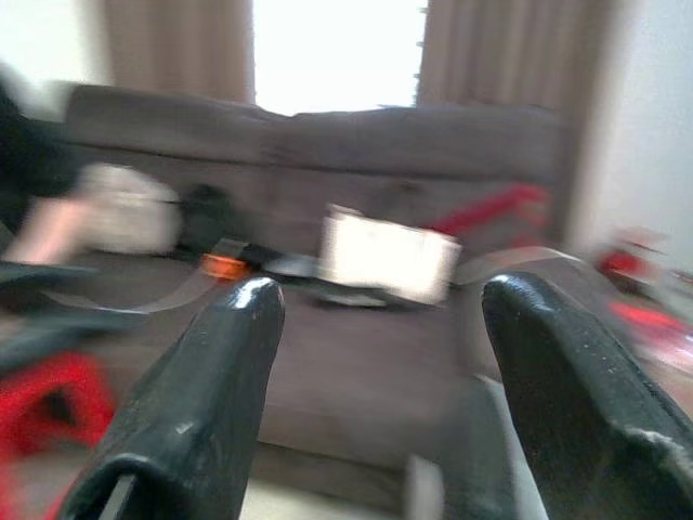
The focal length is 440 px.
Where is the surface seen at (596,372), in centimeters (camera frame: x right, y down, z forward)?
(3.7, 1.7, 6.4)

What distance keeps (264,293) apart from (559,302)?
2.24 inches

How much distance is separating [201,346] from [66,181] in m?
0.959

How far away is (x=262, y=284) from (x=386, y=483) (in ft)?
3.063

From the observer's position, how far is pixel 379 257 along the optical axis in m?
1.092

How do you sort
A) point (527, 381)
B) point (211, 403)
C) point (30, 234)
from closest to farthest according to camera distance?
point (211, 403), point (527, 381), point (30, 234)

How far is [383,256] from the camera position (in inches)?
42.95

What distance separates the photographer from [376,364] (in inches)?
33.99

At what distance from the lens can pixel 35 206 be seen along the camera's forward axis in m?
0.840

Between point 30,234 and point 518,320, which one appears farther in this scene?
point 30,234

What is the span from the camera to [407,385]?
0.833 meters

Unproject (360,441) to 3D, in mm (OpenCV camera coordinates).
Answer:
(27, 363, 847)

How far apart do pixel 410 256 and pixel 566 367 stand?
1.018 m

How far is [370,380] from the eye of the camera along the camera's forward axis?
2.775 ft

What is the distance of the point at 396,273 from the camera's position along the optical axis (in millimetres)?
1072

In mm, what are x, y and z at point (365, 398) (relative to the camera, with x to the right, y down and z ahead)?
(37, 274, 835)

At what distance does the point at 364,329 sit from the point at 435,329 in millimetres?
157

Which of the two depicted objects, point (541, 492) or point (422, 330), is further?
point (422, 330)

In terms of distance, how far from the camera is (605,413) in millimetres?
60

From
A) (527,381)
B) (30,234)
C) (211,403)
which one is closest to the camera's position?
(211,403)

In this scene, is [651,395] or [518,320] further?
[518,320]

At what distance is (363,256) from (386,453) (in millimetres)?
464

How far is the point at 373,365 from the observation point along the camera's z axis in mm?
862
